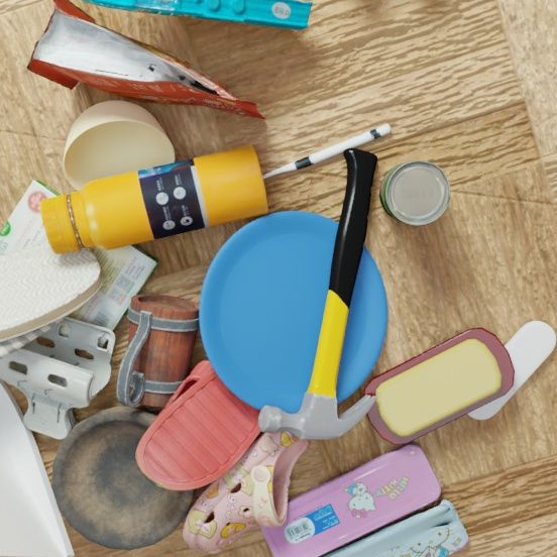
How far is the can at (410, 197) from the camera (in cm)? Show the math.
Edge pixels: (379, 193), (450, 193)
Physical span across the view ~ 7.5 cm
Span in the image = 450 - 379 = 71 px
Focal length ~ 930 px
Depth = focal length * physical span / span in the image = 930 * 7.5 / 71 = 98.2 cm
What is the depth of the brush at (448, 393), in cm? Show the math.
Edge pixels: (370, 421), (508, 351)
Physical span across the view ~ 17.3 cm
Span in the image = sqrt((508 - 370)**2 + (421 - 351)**2) = 155 px
Depth = focal length * physical span / span in the image = 930 * 17.3 / 155 = 103.8 cm
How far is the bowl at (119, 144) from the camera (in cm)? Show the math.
Edge pixels: (63, 169), (170, 139)
Physical span across the view ~ 12.0 cm
Span in the image = sqrt((170 - 63)**2 + (169 - 139)**2) = 111 px
Depth = focal length * physical span / span in the image = 930 * 12.0 / 111 = 100.5 cm
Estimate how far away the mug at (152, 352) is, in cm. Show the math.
Edge pixels: (167, 295), (151, 410)
Physical span across the view ~ 12.8 cm
Span in the image = sqrt((167 - 151)**2 + (410 - 295)**2) = 116 px
Depth = focal length * physical span / span in the image = 930 * 12.8 / 116 = 102.6 cm
